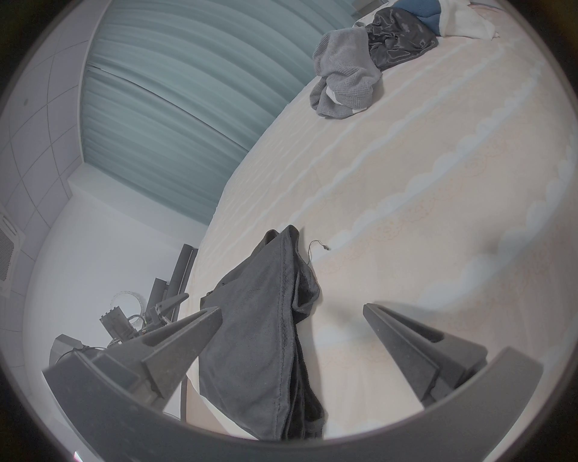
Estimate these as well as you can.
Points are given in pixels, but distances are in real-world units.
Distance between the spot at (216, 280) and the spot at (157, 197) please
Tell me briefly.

About 245 cm.

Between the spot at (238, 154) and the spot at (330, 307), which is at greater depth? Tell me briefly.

The spot at (238, 154) is more distant.

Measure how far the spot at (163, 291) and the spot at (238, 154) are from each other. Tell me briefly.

Estimated: 198 cm.

